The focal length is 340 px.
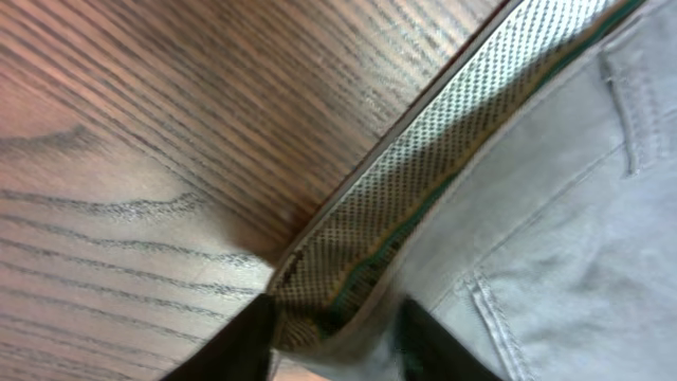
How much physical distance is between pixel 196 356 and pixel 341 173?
0.06 meters

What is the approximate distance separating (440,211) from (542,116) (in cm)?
3.7

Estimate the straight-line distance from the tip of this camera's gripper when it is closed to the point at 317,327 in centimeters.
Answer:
1.2

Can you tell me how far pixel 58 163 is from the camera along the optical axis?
89 millimetres

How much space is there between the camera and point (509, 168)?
96mm

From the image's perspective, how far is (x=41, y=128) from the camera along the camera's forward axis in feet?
0.28

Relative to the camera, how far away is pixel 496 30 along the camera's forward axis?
87mm

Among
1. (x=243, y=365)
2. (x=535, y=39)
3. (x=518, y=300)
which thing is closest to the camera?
(x=243, y=365)

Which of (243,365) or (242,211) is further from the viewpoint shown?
(242,211)

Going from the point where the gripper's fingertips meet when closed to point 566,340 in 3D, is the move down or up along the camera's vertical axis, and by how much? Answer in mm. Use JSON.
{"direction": "down", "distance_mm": 21}

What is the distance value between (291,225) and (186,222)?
1.18 inches

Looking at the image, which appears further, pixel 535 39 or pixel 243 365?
pixel 535 39

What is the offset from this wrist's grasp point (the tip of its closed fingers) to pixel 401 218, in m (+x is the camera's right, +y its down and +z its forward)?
(0.019, -0.026, 0.006)

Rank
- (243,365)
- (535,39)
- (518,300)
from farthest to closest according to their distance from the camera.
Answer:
(518,300)
(535,39)
(243,365)

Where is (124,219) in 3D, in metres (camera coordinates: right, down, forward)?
(-0.061, 0.008, 0.096)

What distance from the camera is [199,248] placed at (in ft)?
0.34

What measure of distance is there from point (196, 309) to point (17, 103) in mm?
73

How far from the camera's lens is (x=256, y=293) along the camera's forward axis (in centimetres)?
11.0

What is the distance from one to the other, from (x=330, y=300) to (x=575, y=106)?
0.289 ft

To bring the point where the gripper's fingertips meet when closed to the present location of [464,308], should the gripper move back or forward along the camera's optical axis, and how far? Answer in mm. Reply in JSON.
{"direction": "forward", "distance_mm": 18}

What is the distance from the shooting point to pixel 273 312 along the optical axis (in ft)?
0.32

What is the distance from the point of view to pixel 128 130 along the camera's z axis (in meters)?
0.09

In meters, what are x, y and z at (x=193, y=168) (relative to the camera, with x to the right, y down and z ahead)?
(-0.040, -0.006, 0.093)

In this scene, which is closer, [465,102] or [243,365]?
[243,365]

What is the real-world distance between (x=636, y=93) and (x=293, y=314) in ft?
0.38

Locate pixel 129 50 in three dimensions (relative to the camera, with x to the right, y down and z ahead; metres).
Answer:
(-0.050, -0.034, 0.081)

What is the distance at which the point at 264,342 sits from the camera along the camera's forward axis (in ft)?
0.28
